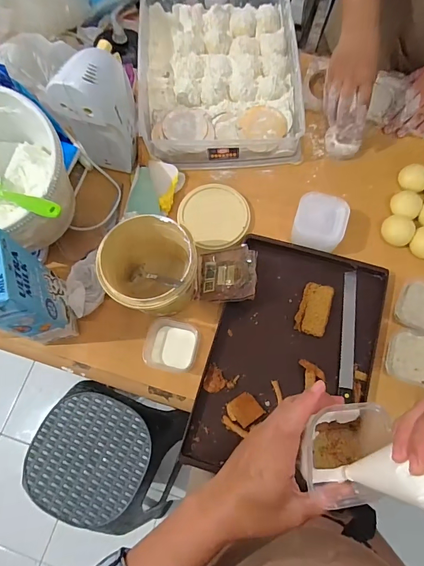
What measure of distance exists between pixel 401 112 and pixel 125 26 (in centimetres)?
56.5

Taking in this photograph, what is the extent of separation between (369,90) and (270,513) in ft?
1.990

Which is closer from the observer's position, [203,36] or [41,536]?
[203,36]

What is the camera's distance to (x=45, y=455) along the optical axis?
798 millimetres

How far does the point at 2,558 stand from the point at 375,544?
118.6cm

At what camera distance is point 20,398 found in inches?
50.85

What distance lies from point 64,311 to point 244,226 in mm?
319

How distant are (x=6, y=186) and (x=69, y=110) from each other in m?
0.146

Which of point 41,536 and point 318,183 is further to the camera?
point 41,536

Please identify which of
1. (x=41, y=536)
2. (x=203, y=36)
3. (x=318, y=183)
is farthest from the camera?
(x=41, y=536)

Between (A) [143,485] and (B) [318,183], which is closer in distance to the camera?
(B) [318,183]

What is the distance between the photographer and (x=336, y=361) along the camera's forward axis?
0.550m

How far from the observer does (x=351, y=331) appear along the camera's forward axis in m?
0.557

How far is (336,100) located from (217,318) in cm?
40.1

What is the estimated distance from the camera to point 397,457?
0.228 metres

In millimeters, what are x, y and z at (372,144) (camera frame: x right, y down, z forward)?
(299, -254, 683)

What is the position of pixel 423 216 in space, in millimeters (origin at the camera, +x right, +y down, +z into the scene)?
(358, -111, 610)

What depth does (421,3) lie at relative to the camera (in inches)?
25.39

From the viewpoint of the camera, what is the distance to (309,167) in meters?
0.678

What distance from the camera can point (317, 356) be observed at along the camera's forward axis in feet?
1.830

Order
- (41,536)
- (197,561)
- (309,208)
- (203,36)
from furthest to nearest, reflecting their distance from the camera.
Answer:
(41,536) > (203,36) > (309,208) > (197,561)

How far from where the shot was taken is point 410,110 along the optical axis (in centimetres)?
65.9

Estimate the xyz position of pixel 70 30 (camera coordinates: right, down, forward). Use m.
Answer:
(-0.275, -0.491, 0.768)
